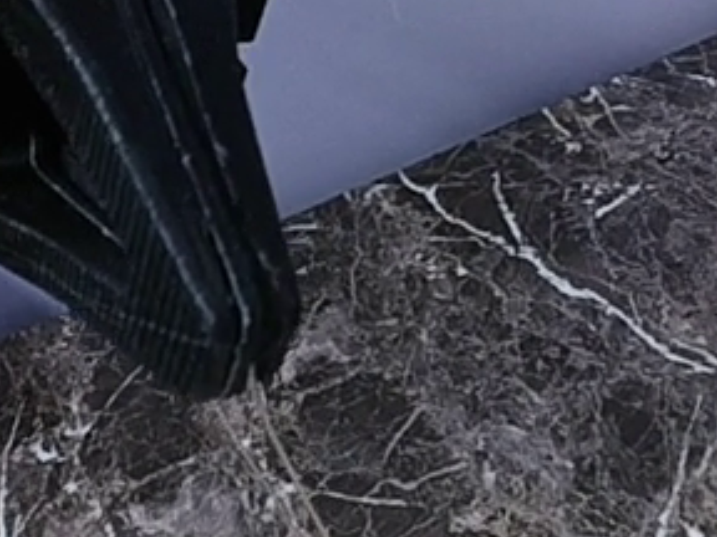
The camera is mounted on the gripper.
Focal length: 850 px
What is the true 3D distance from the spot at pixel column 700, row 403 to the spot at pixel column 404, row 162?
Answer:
~13.6 inches
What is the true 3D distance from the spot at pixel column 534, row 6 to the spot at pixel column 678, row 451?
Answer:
~15.3 inches
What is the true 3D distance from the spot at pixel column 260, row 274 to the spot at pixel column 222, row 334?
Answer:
~0.3 inches
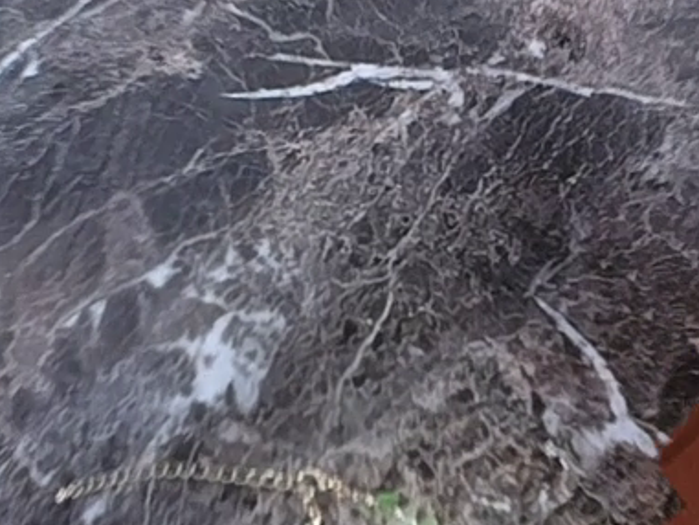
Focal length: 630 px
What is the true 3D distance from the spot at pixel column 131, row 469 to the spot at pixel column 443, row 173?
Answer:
~5.1 inches
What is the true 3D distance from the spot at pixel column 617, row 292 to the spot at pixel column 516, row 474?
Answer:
~2.6 inches
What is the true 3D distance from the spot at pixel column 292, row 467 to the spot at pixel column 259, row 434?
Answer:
~0.5 inches
